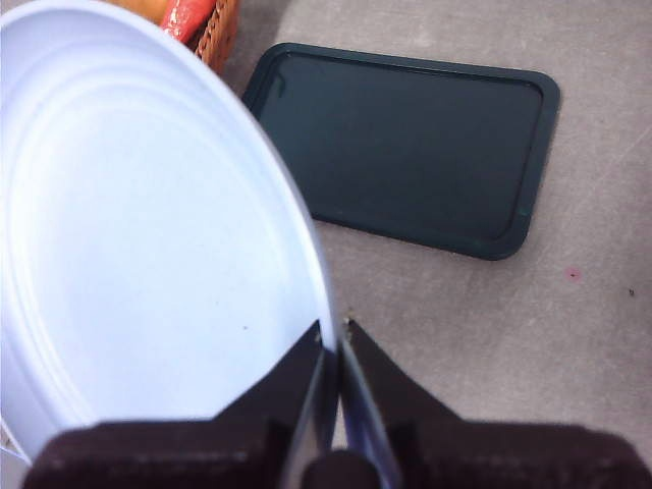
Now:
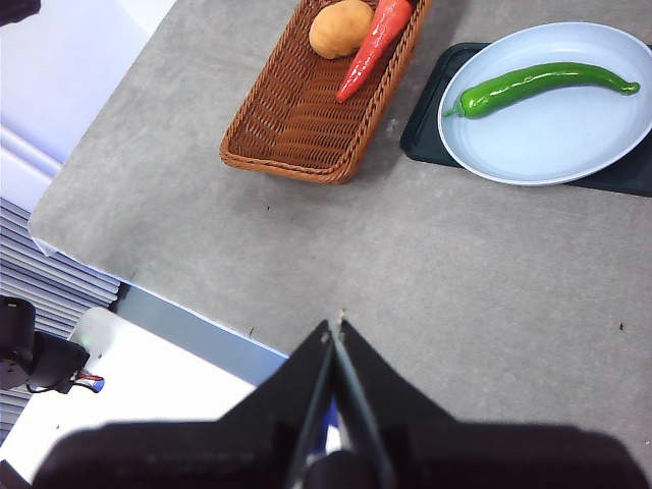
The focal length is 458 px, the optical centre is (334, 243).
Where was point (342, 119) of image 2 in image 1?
hidden
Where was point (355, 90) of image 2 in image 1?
hidden
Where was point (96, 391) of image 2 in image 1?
out of view
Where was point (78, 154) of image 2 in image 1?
out of view
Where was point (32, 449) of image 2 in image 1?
out of view
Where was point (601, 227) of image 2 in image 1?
[435, 296]
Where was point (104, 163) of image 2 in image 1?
out of view
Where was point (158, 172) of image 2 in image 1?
out of view
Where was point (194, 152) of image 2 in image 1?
out of view
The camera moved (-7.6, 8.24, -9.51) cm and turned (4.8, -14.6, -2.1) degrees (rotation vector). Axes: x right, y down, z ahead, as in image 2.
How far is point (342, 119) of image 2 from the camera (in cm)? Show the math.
In image 1: hidden, so can't triangulate
Depth by eye ≈ 56.3 cm
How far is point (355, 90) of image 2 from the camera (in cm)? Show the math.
In image 1: hidden, so can't triangulate
Depth by eye ≈ 55.3 cm
